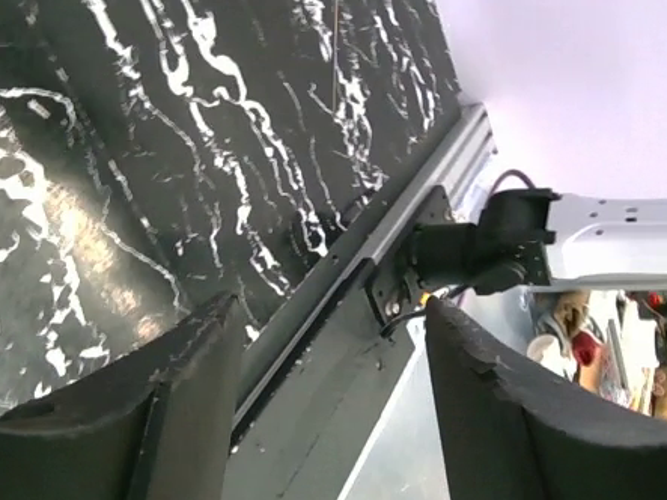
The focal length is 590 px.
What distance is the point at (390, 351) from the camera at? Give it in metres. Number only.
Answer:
0.566
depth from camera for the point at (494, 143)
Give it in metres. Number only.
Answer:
0.845
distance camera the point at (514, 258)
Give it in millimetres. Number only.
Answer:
515
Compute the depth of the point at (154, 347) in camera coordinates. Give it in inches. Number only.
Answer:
4.0
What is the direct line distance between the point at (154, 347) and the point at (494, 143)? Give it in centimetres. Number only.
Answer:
80.8
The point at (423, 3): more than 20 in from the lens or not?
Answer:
Yes.
